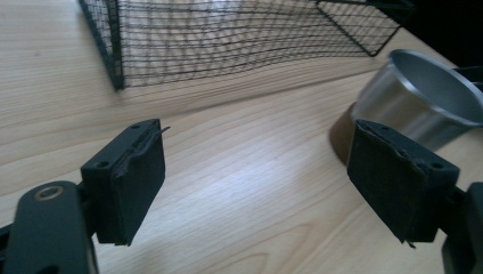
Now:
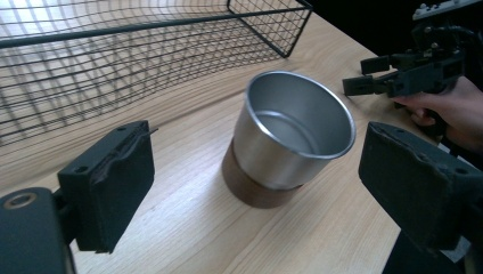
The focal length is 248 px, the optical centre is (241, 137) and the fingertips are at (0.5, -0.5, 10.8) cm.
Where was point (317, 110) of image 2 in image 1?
[442, 90]
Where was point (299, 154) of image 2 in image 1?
[441, 114]
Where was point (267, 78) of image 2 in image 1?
[401, 55]
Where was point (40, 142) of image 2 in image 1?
[183, 87]
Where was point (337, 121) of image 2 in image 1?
[464, 101]
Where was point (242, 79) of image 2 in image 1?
[336, 68]
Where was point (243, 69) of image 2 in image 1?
[335, 59]
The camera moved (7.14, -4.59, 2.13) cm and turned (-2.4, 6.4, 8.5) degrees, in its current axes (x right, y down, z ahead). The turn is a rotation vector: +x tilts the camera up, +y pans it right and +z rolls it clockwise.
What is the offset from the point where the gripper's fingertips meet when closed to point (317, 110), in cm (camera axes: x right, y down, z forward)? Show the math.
Same point in image 1: (442, 90)
Lens distortion: small
Corrected for the turn = (442, 90) rotated by (2.4, -6.4, -8.5) degrees = (393, 58)
Disparity in x = 393 - 317 = 76 px
Pixels from centre = 393 - 241 = 152 px
Depth = (focal length * move right - pixels from centre * move ahead) / disparity = (248 * 7.14 - 152 * 2.13) / 76 = (1770.72 - 323.76) / 76 = 1446.96 / 76 = 19.0 cm
Right of the camera = (x - centre x) * depth / focal length = (317 - 241) * 19.0 / 248 = 5.8 cm
Down from the camera = (y - centre y) * depth / focal length = (110 - 137) * 19.0 / 248 = -2.1 cm
Offset = (right, down, depth) - fingertips = (5.8, -2.1, 19.0) - (0.5, -0.5, 10.8) = (5.3, -1.6, 8.2) cm
Between the fingers? no
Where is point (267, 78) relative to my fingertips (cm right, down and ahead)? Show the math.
Same point in image 1: (401, 55)
Lens distortion: small
Corrected for the turn = (401, 55) rotated by (2.4, -6.4, -8.5) degrees = (353, 29)
Disparity in x = 353 - 267 = 86 px
Pixels from centre = 353 - 241 = 112 px
Depth = (focal length * move right - pixels from centre * move ahead) / disparity = (248 * 7.14 - 112 * 2.13) / 86 = (1770.72 - 238.56) / 86 = 1532.16 / 86 = 17.8 cm
Right of the camera = (x - centre x) * depth / focal length = (267 - 241) * 17.8 / 248 = 1.9 cm
Down from the camera = (y - centre y) * depth / focal length = (78 - 137) * 17.8 / 248 = -4.2 cm
Offset = (right, down, depth) - fingertips = (1.9, -4.2, 17.8) - (0.5, -0.5, 10.8) = (1.4, -3.7, 7.0) cm
Between the fingers? no
